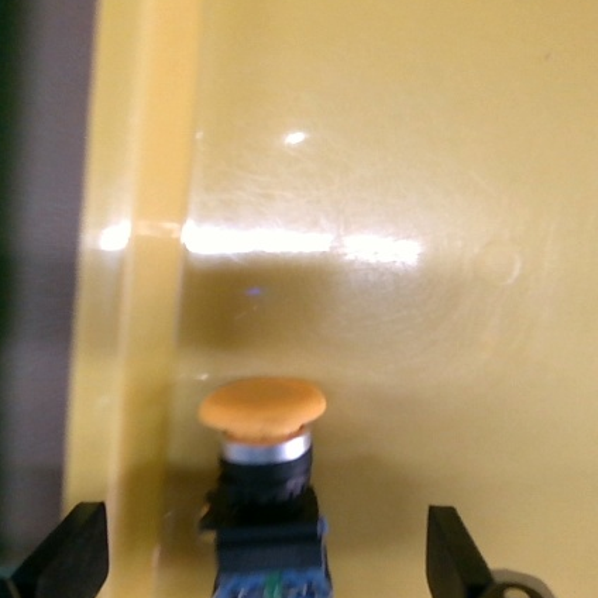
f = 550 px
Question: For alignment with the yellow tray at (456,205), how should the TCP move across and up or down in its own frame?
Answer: right by 6.2cm / up by 9.6cm

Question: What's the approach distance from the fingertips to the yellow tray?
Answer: 3.4cm

